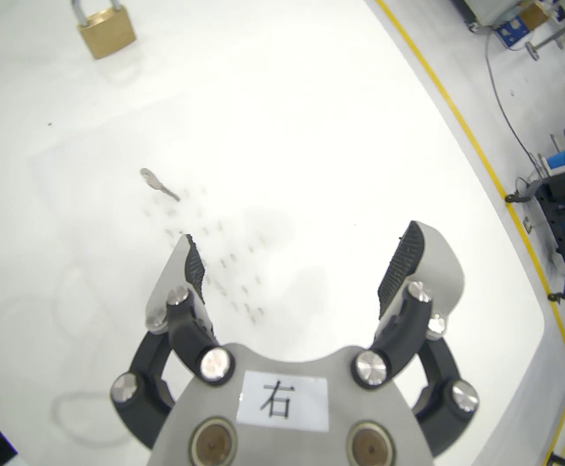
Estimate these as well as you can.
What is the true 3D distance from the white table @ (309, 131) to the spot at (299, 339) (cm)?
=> 21.0cm.
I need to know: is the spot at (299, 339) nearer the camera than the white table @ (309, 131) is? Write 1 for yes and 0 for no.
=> 1
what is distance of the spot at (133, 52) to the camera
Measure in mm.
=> 186mm.
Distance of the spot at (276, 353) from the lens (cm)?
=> 18.2cm.
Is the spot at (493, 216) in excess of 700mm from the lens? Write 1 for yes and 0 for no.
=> 0
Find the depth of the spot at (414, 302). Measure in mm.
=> 73mm.
